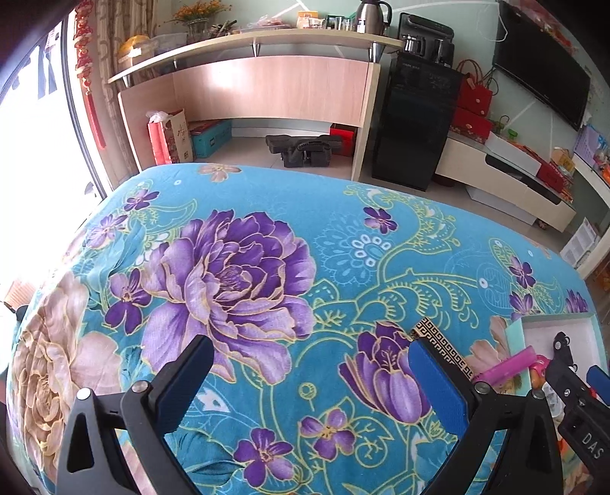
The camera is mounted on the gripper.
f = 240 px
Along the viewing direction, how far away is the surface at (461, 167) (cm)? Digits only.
99.4

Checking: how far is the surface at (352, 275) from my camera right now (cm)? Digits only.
23.4

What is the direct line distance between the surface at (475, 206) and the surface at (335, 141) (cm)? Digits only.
93.0

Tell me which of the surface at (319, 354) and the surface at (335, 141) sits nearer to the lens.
surface at (319, 354)

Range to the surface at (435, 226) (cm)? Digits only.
28.5

